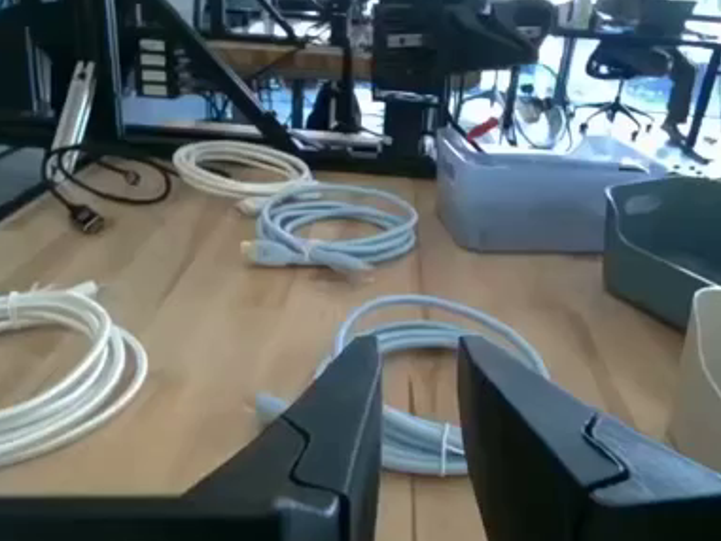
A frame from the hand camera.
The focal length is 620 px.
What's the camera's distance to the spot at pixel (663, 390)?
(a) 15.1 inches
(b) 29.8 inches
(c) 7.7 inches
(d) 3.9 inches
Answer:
a
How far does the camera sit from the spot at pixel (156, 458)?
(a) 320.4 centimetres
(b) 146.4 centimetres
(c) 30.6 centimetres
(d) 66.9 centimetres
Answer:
c
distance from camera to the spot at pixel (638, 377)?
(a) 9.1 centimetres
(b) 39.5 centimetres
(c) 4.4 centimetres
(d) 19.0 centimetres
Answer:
b
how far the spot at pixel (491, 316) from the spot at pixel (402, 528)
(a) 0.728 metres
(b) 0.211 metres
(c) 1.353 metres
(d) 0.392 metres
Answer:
b
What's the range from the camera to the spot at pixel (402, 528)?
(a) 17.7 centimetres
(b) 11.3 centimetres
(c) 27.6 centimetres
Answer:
c
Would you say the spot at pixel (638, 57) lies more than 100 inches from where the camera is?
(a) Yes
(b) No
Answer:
a
